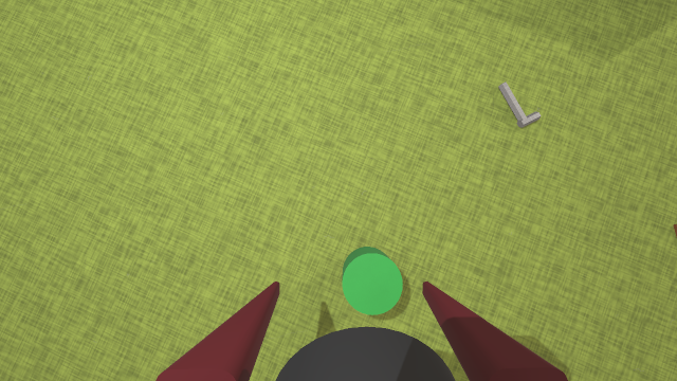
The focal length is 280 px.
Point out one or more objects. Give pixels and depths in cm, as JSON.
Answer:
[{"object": "hex key", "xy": [516, 107], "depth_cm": 27.0}, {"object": "cylinder", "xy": [371, 280], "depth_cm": 22.2}]

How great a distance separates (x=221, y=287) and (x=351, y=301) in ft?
0.43

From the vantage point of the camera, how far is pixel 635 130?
0.896 ft

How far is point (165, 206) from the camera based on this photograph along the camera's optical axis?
0.908 ft

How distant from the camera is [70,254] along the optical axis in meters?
0.28

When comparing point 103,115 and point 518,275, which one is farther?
point 103,115

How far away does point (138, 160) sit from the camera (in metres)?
0.28

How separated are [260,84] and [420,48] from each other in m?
0.17

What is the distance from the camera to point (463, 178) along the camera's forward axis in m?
0.27

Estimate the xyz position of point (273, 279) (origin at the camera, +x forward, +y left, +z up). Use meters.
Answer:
(0.269, 0.063, -0.086)

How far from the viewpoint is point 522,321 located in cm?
26.1

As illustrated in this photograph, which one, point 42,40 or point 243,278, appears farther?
point 42,40

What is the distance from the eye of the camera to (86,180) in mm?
281

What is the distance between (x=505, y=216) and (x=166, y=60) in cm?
37.4

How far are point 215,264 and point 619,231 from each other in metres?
0.39

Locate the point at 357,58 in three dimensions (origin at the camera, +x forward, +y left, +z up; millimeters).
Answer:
(285, -19, 134)

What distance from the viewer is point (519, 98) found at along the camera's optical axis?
0.912 ft
